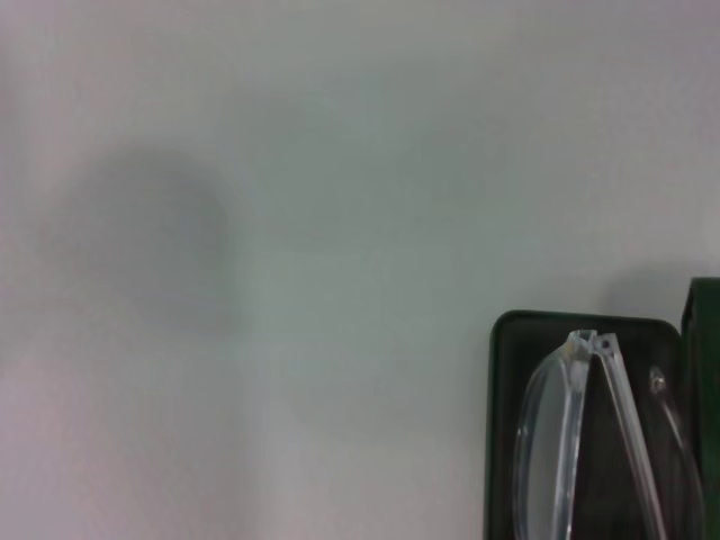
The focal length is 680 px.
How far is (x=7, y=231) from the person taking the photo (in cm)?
29.0

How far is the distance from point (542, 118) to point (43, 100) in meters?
0.219

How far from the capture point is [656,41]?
0.287m

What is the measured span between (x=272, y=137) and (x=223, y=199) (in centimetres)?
3.5

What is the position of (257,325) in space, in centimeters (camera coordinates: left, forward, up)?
(4.5, 27.4, -2.2)

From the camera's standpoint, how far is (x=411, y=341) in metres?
0.269

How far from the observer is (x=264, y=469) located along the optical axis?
0.850ft

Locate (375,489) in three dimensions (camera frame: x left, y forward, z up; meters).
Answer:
(-0.003, 0.255, -0.081)

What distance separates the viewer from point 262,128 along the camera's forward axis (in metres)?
0.297

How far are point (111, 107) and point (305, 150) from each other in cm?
8.9

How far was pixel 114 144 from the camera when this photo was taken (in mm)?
299

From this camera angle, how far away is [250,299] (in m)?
0.277

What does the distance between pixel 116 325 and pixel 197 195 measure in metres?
0.063

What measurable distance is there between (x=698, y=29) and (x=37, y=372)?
0.303 meters

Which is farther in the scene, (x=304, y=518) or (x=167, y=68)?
(x=167, y=68)

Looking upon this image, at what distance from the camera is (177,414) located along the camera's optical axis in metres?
0.266

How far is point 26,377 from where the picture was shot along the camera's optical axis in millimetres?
273

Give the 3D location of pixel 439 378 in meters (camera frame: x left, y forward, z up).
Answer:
(-0.028, 0.264, -0.042)

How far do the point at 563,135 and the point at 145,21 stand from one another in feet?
0.634
